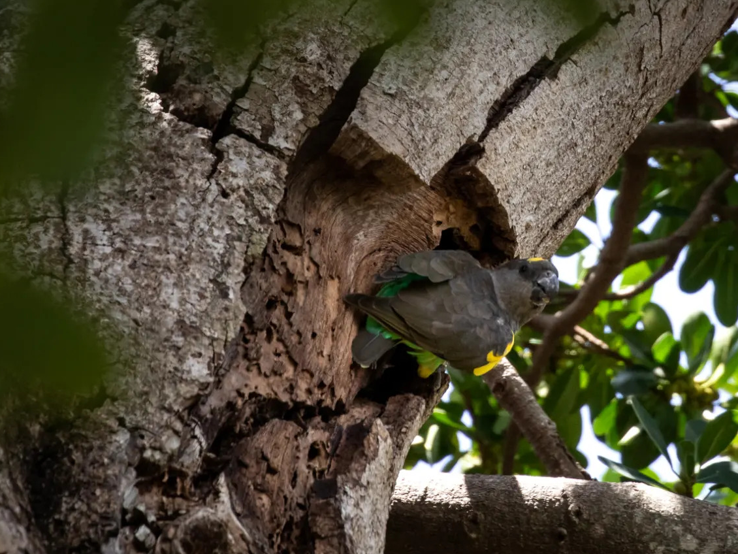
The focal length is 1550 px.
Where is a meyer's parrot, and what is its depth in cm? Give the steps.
Location: (452, 309)
Endpoints: (357, 334), (558, 287)
Size in the image = √((558 − 357)² + (334 − 287)²) = 206 px
Actual size ≈ 19.8 cm
Depth = focal length × actual size ÷ size in the image = 1550 × 19.8 ÷ 206 = 149.0 cm
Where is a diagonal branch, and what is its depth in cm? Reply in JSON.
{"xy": [599, 532], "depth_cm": 142.4}
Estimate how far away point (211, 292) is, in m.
1.143
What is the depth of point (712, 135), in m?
1.950
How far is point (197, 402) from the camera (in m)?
1.123
